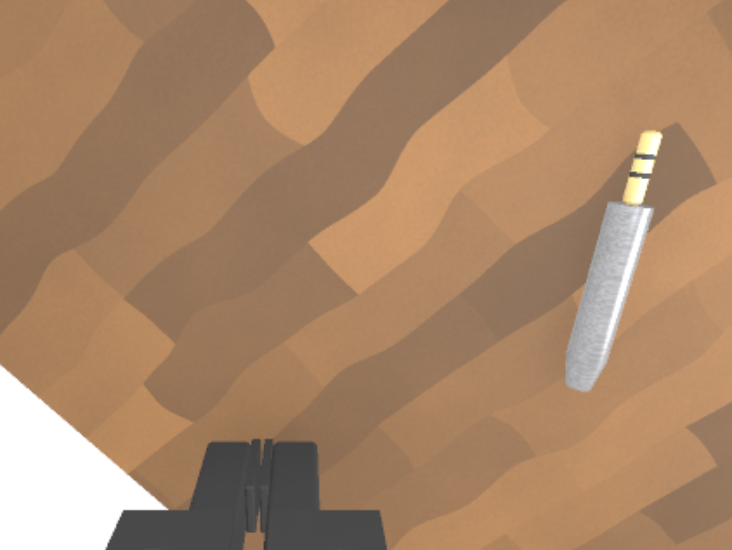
The camera is separated from the plug @ (611, 271) by 12 centimetres.
The camera depth at pixel (104, 542) is 13 centimetres.
The estimated depth of pixel (162, 94) from the camera is 11 centimetres.
The actual distance between pixel (104, 542) and pixel (226, 73) is close to 12 centimetres.
Pixel (281, 328) sits 12 centimetres from the camera.
The estimated depth of pixel (156, 453) from the camera is 13 centimetres.
The depth of pixel (288, 94) is 11 centimetres.
